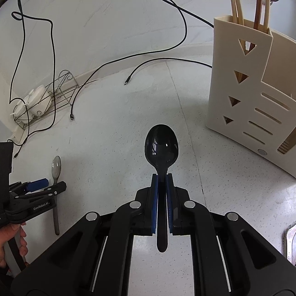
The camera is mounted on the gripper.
Prompt: I want the one farther from the camera, the cream utensil holder at x=252, y=109 or the spot at x=239, y=149. Use a full sentence.
Response: Comparing how far the cream utensil holder at x=252, y=109 and the spot at x=239, y=149 are from the camera, the farther is the spot at x=239, y=149.

Prompt: I want the one farther from the camera, the spot at x=201, y=167 or the black spoon at x=161, y=145. Use a full sentence.
Response: Comparing how far the spot at x=201, y=167 and the black spoon at x=161, y=145 are from the camera, the farther is the spot at x=201, y=167.

Prompt: I want the one farther from the camera, the spot at x=166, y=127 or the spot at x=45, y=92. Use a full sentence.
Response: Comparing how far the spot at x=166, y=127 and the spot at x=45, y=92 are from the camera, the farther is the spot at x=45, y=92.

Prompt: I want the one farther from the camera, the spot at x=95, y=200 or the spot at x=124, y=47. Use a full sentence.
Response: Comparing how far the spot at x=95, y=200 and the spot at x=124, y=47 are from the camera, the farther is the spot at x=124, y=47.

Prompt: Depth estimate for the spot at x=129, y=212, please. Use a full sentence.
Response: The distance from the camera to the spot at x=129, y=212 is 74 mm.

